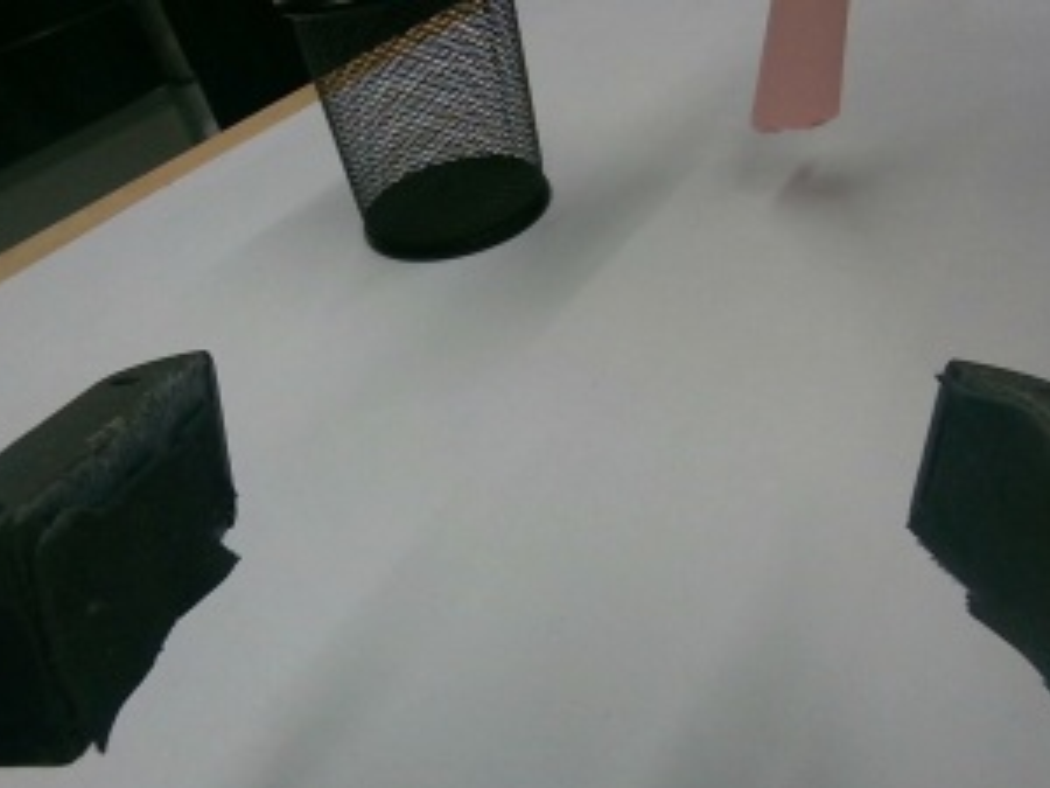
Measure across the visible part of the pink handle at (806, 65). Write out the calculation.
Actual size ≈ 2.7 cm
Edge pixels: (761, 62), (841, 69)
Size in the image = sqrt((841 - 761)^2 + (69 - 62)^2) = 80 px
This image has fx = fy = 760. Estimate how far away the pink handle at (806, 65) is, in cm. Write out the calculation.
Depth = focal length * actual size / size in the image = 760 * 2.7 / 80 = 25.6 cm
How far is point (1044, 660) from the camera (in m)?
0.077
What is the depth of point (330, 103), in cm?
28.6
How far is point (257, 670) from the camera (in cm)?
17.9
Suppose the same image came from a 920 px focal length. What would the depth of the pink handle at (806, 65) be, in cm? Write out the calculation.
Depth = focal length * actual size / size in the image = 920 * 2.7 / 80 = 31.1 cm
